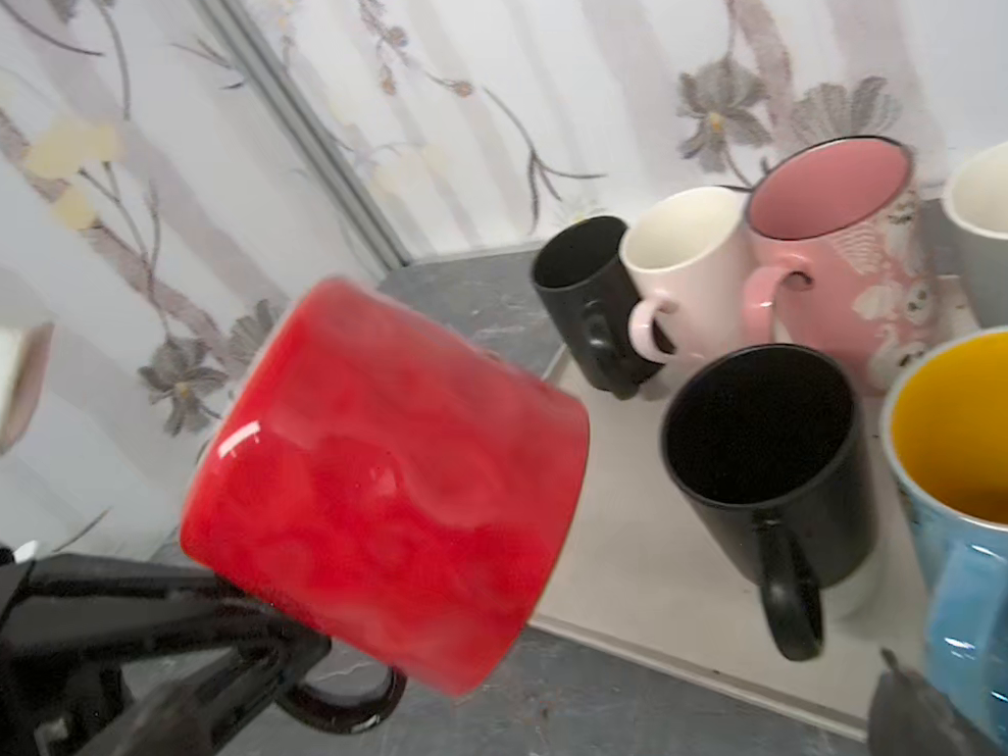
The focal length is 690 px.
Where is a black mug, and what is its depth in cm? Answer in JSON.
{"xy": [762, 423], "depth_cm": 35.0}
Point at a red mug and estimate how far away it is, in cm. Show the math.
Pixel: (388, 480)
Endpoints: (235, 402), (552, 570)
Size in pixels = √((552 - 235)² + (570 - 402)²) = 359 px
Actual size ≈ 8.4 cm
Distance from the camera = focal length × actual size / size in pixels = 690 × 8.4 / 359 = 16.1 cm
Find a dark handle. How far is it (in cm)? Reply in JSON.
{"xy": [789, 590], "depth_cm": 26.1}
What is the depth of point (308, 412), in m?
0.16
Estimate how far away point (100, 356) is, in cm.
70.8
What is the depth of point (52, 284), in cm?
67.7
